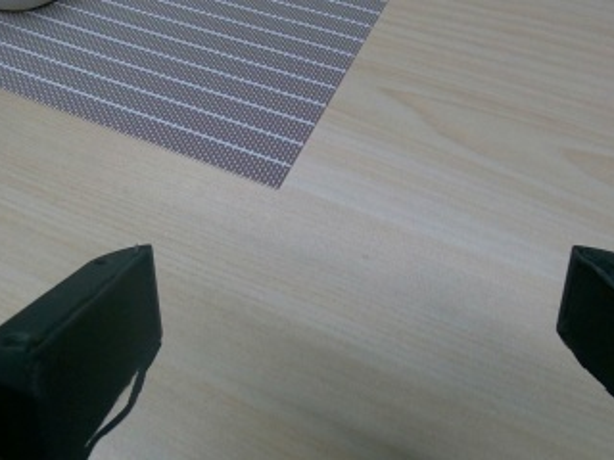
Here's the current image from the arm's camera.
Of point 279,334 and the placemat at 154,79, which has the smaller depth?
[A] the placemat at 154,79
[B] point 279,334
B

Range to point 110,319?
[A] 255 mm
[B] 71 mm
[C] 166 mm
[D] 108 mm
B

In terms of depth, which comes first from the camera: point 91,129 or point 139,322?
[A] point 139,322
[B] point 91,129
A

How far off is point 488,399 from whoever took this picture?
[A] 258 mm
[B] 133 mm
B

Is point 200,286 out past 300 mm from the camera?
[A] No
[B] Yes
A

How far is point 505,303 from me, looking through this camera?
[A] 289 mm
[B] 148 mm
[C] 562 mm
B

